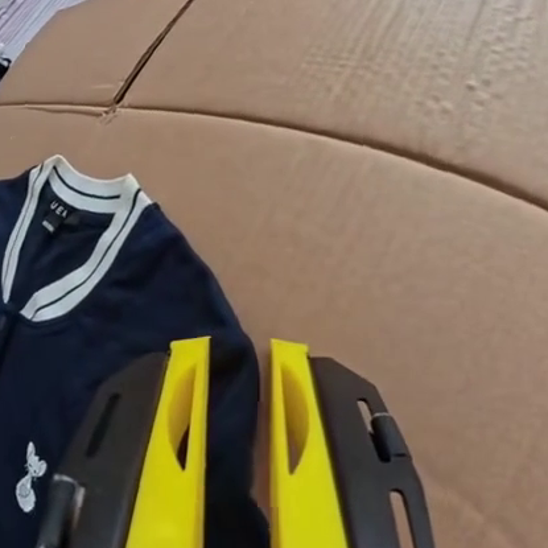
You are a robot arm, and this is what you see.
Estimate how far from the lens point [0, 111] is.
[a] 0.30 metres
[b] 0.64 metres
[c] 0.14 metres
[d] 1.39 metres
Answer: b
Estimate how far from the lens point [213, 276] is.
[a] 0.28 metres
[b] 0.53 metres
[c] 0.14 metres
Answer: a
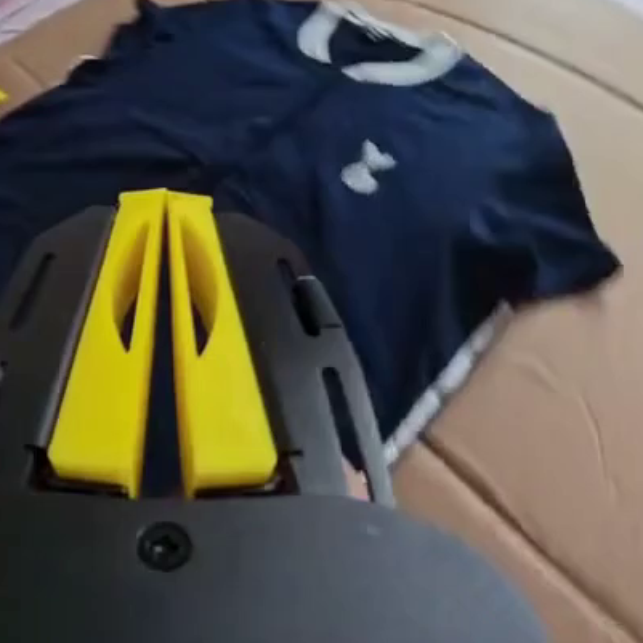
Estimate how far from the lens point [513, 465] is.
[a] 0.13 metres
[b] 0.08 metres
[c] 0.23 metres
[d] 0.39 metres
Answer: d
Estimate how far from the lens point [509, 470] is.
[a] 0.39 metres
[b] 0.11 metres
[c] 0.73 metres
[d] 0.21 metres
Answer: a
